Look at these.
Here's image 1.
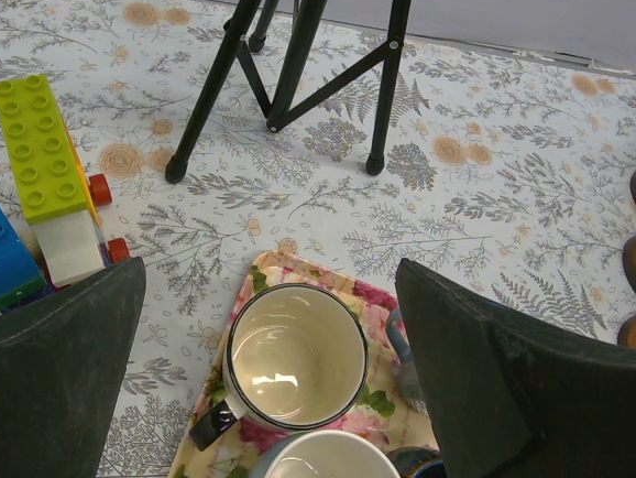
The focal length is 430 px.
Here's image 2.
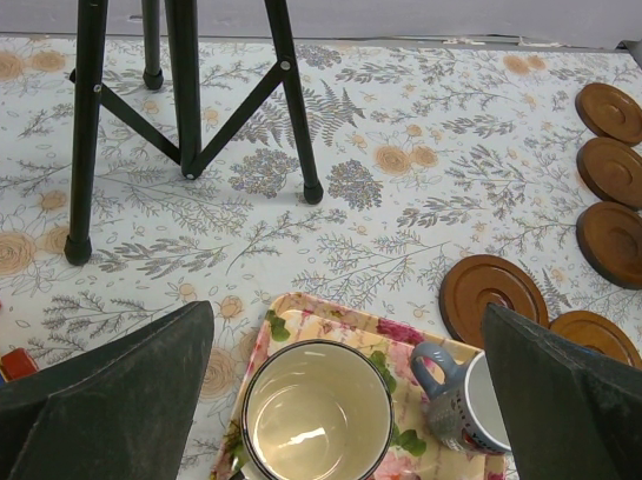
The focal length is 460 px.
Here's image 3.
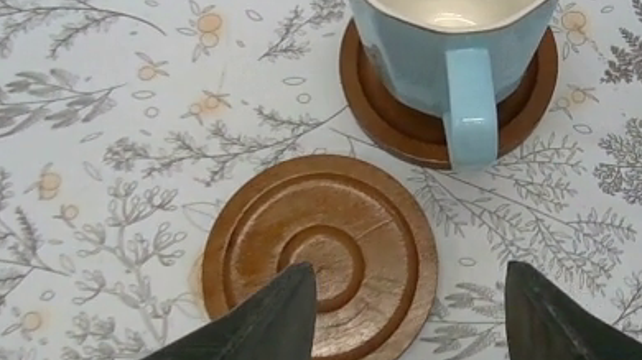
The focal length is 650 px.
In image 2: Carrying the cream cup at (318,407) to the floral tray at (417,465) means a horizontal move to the right in the frame.
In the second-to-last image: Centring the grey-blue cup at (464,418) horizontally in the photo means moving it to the left.
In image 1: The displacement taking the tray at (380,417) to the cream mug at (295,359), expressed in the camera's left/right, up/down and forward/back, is 6.7 cm to the left, 4.6 cm up and 0.3 cm forward.
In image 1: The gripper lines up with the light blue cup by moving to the right.
